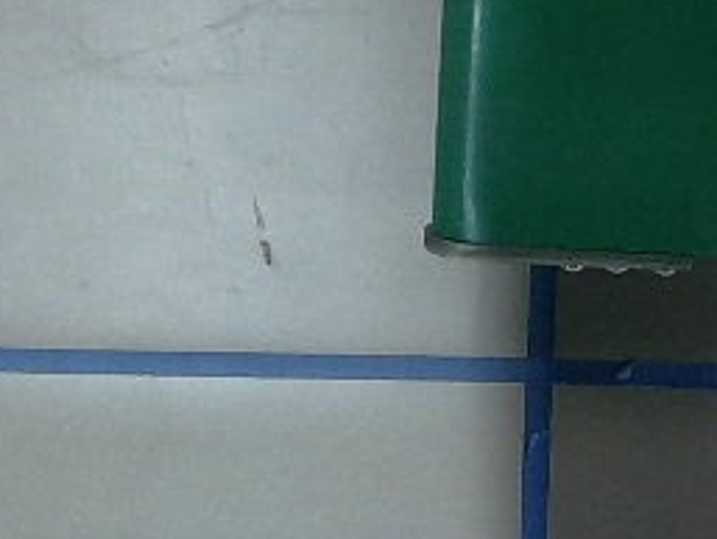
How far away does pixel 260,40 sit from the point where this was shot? ~17.9 in.
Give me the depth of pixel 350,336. ~19.2 in.
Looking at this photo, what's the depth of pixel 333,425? ~19.7 in.
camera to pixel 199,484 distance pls ~20.2 in.
